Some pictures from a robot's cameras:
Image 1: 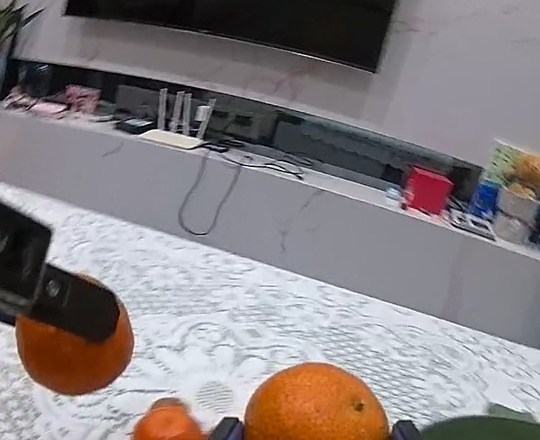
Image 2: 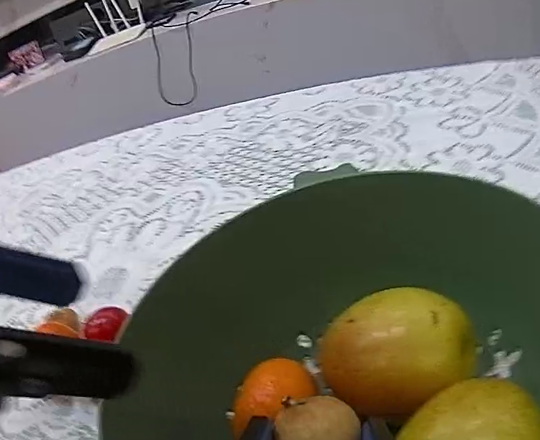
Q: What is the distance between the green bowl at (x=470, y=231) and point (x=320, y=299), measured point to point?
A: ~0.09 m
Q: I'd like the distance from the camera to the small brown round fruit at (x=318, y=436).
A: ~0.13 m
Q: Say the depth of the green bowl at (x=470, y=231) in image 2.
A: ~0.23 m
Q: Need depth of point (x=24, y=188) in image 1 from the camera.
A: ~1.88 m
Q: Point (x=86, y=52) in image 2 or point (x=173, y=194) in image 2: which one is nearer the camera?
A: Point (x=173, y=194) in image 2
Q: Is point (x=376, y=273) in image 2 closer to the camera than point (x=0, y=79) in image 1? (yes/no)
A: Yes
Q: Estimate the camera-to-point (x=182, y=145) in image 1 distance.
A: ~1.76 m
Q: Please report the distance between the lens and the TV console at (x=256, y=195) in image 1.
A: ~1.69 m
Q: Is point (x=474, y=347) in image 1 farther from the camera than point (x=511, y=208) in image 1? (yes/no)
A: No
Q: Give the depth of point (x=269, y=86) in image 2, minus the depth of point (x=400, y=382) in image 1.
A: 1.20 m
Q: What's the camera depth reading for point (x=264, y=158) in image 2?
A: ~0.47 m
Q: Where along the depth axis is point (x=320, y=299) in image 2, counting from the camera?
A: ~0.27 m
